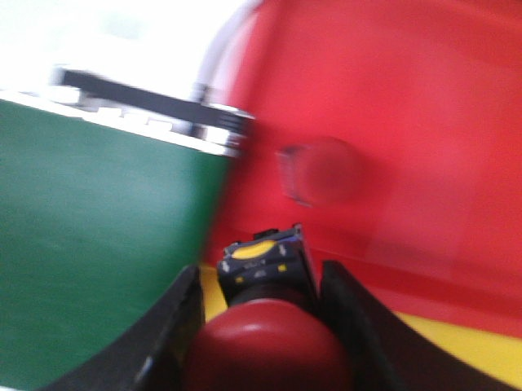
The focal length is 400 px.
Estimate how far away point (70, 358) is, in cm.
22.0
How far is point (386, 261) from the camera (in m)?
0.292
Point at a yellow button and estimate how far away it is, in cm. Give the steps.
Pixel: (250, 252)
Endpoints: (233, 256), (275, 244)
Size in pixels = √((275 - 233)² + (256 - 244)²) = 44 px
True size ≈ 1.3 cm
Distance from the camera = focal length × true size / size in pixels = 400 × 1.3 / 44 = 11.8 cm
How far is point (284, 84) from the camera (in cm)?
28.3
